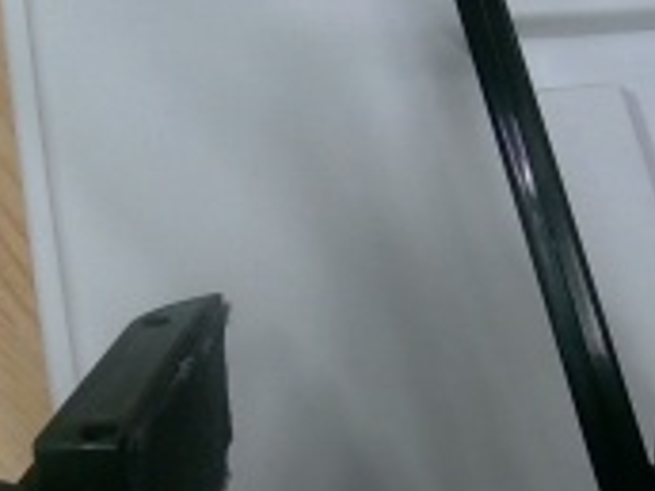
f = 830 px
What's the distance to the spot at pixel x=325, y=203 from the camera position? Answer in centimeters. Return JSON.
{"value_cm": 16}
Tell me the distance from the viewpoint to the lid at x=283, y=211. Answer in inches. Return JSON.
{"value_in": 6}
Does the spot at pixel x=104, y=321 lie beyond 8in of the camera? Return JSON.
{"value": false}
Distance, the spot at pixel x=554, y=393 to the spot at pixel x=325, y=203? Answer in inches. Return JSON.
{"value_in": 2}
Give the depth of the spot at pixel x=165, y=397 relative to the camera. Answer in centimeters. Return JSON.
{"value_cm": 8}
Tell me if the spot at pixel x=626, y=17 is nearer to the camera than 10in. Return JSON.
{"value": true}
